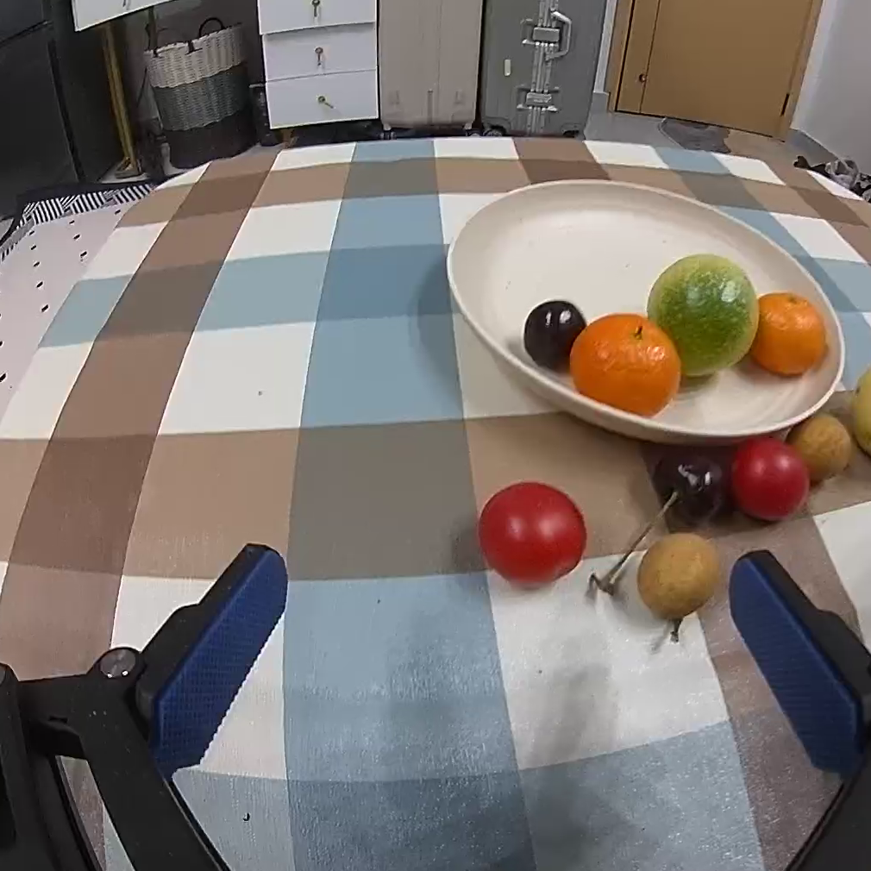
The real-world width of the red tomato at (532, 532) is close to 31 mm.
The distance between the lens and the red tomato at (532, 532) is 151 mm.
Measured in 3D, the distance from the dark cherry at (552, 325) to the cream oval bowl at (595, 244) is 111 mm.
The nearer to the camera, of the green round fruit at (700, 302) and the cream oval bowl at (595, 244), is the green round fruit.
